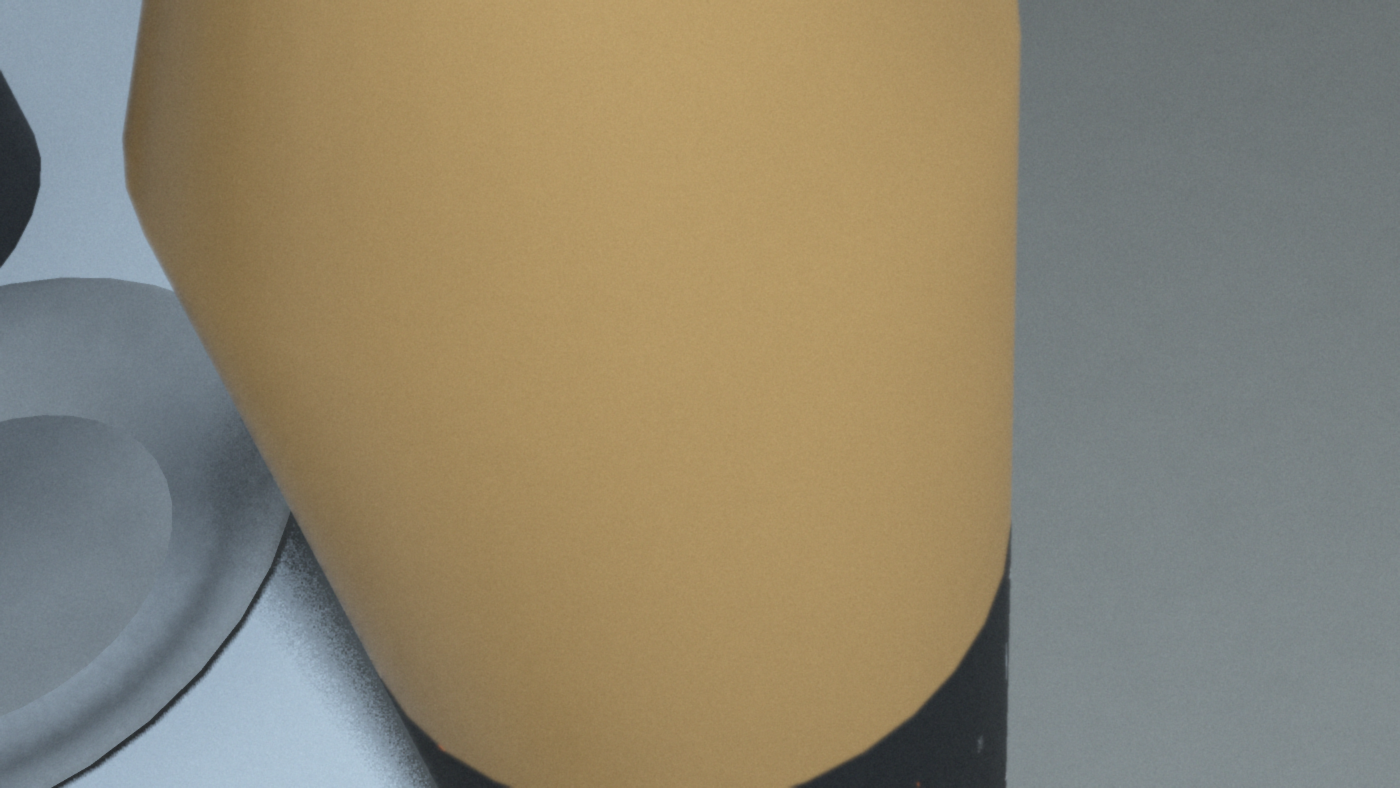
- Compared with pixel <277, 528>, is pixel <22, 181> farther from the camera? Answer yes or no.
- yes
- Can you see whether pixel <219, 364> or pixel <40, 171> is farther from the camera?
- pixel <40, 171>
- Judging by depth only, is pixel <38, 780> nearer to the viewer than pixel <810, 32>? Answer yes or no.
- no
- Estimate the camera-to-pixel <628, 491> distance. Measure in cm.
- 14.5 centimetres
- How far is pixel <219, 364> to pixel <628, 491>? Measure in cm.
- 4.3 centimetres
